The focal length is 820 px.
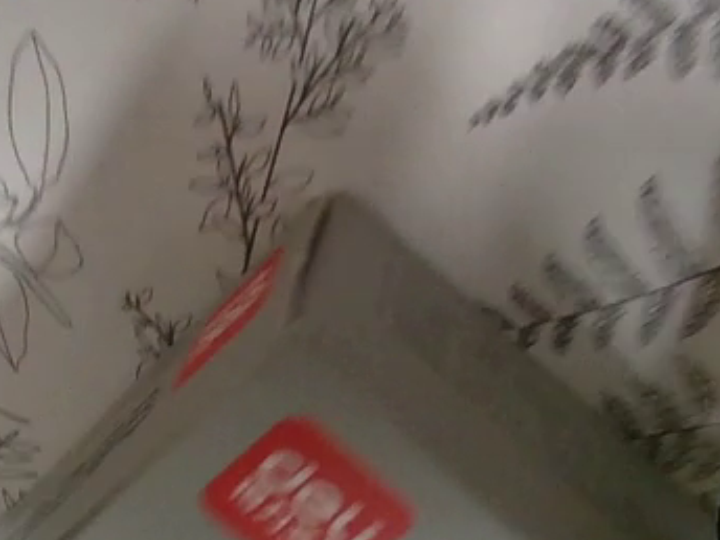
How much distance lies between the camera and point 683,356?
105 mm

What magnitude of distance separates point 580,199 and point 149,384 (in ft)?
0.195

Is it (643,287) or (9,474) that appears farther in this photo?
(9,474)

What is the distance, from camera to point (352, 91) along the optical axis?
0.095 m

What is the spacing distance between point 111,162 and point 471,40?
48mm

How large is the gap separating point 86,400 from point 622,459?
7.4 centimetres

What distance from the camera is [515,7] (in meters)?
0.088

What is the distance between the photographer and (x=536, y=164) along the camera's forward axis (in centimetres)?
9.6

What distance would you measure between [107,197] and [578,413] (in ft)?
0.216

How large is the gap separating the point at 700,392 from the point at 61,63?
90 millimetres

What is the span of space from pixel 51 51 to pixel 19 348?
45mm

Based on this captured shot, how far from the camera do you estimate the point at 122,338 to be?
114 millimetres

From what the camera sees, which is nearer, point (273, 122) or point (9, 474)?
point (273, 122)

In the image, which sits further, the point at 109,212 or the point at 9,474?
the point at 9,474

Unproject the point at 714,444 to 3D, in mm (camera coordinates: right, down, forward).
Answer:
(45, 22, 110)

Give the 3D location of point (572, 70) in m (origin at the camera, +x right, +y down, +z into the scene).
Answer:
(0.024, -0.022, 0.091)

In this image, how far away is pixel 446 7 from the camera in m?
0.089

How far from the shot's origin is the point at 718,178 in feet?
0.309

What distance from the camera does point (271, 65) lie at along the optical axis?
0.095 metres

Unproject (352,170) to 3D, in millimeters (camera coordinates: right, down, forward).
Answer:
(-1, -12, 99)

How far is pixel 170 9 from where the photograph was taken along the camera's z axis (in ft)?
0.305
